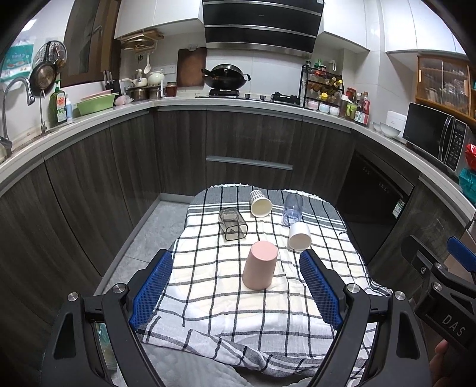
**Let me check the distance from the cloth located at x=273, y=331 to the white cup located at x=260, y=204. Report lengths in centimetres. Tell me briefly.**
Approximately 39.9 cm.

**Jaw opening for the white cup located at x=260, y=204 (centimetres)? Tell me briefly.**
Looks like 7.2 cm.

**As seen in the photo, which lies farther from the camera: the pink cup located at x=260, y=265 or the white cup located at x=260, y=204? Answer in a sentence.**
I'd go with the white cup.

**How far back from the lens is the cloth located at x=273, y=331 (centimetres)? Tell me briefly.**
About 31.8 cm from the camera.

